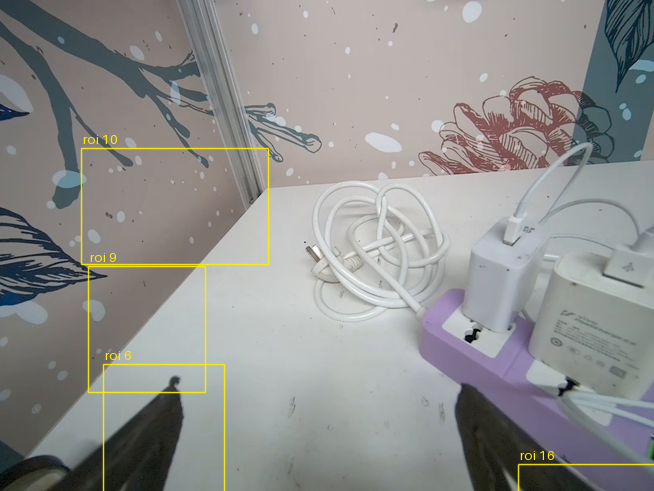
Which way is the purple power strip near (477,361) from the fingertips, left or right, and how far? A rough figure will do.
right: 10 centimetres

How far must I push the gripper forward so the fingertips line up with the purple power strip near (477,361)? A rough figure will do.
around 5 centimetres

